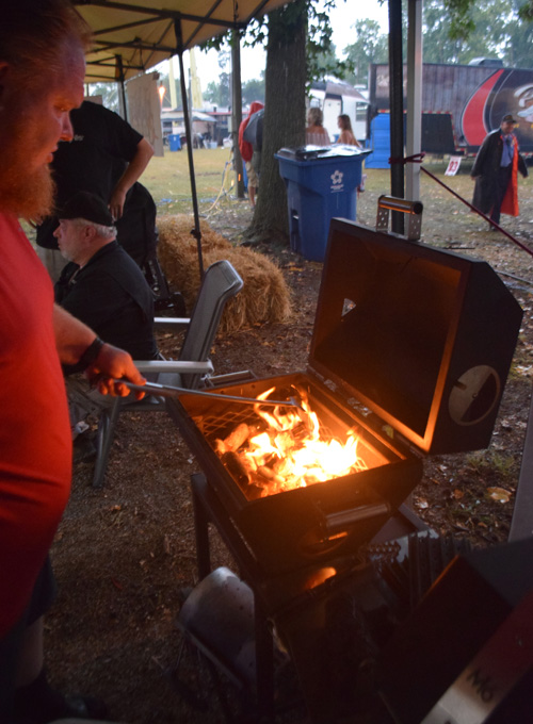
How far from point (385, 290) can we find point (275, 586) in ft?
3.44

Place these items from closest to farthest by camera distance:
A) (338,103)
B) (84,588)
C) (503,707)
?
(503,707), (84,588), (338,103)

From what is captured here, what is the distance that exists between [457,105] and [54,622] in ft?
72.2

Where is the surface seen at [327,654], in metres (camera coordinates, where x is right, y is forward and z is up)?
(0.14, 1.24, -0.68)

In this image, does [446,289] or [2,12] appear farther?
[446,289]

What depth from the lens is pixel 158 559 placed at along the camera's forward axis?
2.72 metres

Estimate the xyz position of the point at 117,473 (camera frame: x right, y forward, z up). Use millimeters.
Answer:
(-950, 3402, -712)

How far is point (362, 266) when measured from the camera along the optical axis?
192 centimetres

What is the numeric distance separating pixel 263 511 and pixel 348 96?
114 ft

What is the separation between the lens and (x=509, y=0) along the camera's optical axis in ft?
158

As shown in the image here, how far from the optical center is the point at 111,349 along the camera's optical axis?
179cm

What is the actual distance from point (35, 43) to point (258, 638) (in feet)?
5.30

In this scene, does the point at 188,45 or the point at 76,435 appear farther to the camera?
the point at 188,45

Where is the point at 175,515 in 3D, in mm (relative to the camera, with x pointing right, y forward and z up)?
(-520, 3037, -878)

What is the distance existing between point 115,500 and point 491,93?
2134 centimetres

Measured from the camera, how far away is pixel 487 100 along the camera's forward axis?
63.5 feet

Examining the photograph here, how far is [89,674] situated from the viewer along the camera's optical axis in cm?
214

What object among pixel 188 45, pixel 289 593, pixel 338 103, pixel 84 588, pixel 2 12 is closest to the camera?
pixel 2 12

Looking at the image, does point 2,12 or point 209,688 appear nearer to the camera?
point 2,12

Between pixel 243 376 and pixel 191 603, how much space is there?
0.85 meters

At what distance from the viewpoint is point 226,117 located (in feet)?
156

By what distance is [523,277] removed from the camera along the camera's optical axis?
7.05m

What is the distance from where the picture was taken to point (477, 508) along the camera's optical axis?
2990 millimetres
